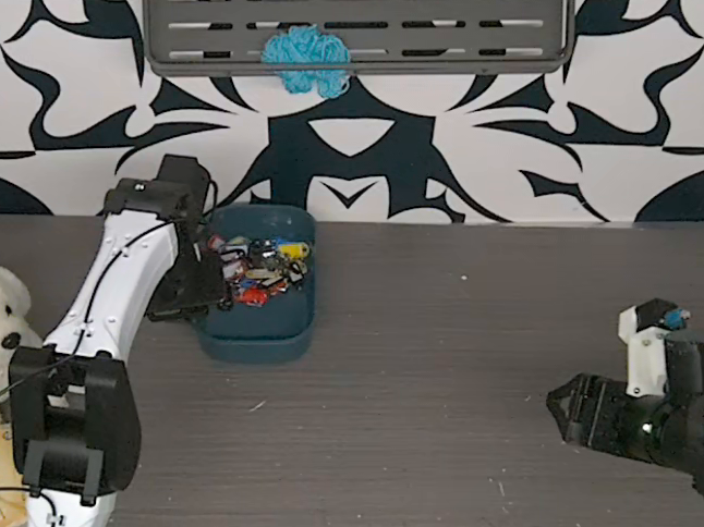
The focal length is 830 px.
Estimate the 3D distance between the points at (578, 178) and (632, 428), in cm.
59.2
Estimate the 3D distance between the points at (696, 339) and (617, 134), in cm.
59.4
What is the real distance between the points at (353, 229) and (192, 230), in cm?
44.1
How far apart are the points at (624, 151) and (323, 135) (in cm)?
43.4
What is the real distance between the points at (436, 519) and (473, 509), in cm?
4.6
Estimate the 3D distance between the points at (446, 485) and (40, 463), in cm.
48.4
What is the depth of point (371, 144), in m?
1.164
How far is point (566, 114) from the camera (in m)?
1.135
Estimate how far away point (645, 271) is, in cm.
121.3
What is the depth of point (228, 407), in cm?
104.8
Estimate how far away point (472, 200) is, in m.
1.241
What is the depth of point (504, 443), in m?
1.002
